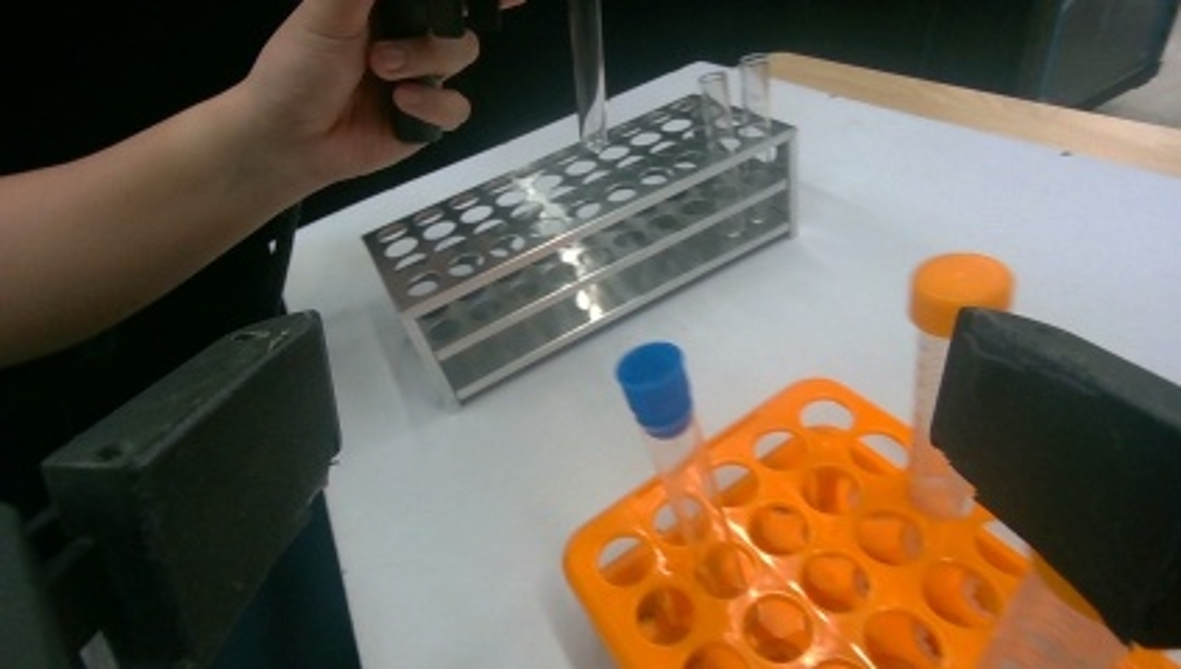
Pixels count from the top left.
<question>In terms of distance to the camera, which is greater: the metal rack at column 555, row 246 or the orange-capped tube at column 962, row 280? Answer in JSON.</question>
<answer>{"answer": "metal rack"}</answer>
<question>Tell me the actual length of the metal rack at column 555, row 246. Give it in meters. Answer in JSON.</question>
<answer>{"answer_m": 0.239}</answer>
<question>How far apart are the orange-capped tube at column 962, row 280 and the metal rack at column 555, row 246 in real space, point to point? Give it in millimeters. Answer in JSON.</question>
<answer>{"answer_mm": 204}</answer>
